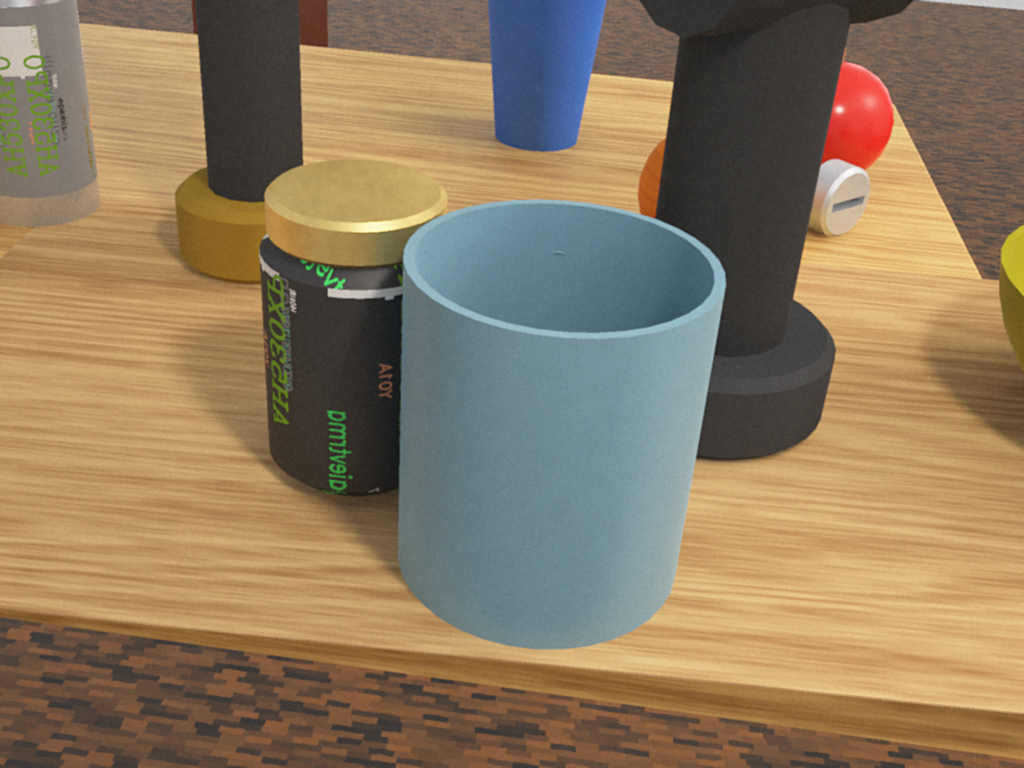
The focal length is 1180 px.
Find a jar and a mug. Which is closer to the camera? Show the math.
Jar: at (339, 318), depth ≈ 36.0 cm
Mug: at (549, 418), depth ≈ 30.3 cm
Comparison: 30.3 < 36.0
Answer: mug
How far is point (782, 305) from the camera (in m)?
0.430
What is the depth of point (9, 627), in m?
1.373
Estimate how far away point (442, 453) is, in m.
0.324
